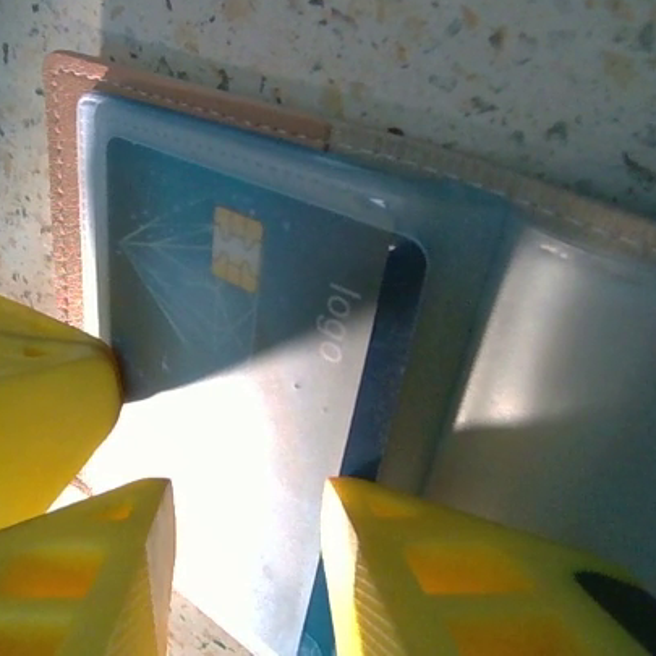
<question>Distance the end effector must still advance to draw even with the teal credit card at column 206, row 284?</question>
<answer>0.015 m</answer>
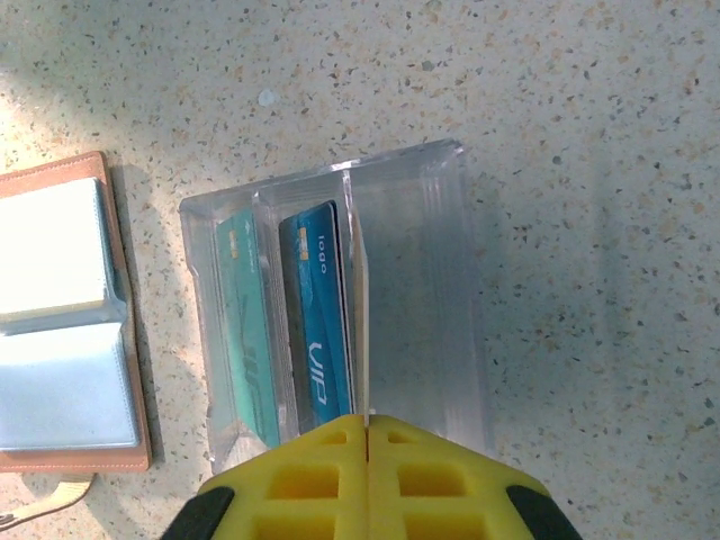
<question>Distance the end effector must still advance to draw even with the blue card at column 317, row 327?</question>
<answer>0.056 m</answer>
